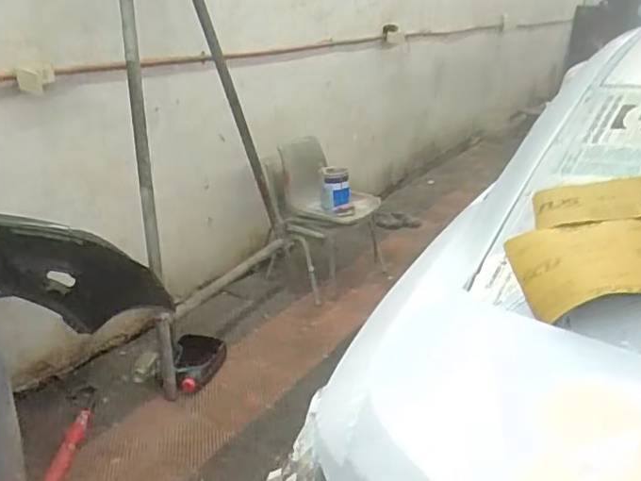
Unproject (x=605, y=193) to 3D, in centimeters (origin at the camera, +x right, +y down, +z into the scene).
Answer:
(44.0, -7.2, 85.4)

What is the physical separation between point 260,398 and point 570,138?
1.681 m

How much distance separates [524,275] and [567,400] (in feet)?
0.799

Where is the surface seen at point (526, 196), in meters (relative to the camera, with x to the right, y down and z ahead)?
(0.342, -0.073, 0.925)

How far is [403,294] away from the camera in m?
0.896

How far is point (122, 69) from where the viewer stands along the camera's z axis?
2.081m

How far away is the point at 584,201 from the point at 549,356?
30.7 cm

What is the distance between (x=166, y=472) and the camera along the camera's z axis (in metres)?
1.875

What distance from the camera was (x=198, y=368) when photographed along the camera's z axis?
2.302 metres

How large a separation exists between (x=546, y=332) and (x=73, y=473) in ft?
5.754

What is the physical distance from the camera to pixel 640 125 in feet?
3.172

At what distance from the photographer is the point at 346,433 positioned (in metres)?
0.621

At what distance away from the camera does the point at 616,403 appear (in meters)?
0.566

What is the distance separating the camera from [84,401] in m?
2.256

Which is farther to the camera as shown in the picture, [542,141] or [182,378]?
[182,378]

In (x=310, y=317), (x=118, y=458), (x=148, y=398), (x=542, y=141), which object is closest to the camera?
(x=542, y=141)

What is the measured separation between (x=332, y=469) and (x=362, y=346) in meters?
0.228

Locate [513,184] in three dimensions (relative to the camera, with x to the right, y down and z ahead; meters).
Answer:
(0.348, -0.101, 1.007)

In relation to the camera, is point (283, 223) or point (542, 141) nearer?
point (542, 141)

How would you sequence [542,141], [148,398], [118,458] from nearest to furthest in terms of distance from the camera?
[542,141] → [118,458] → [148,398]

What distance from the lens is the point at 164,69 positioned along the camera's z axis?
2.518 meters

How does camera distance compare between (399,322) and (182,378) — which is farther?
(182,378)

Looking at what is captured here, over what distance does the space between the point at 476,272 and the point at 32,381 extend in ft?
7.252
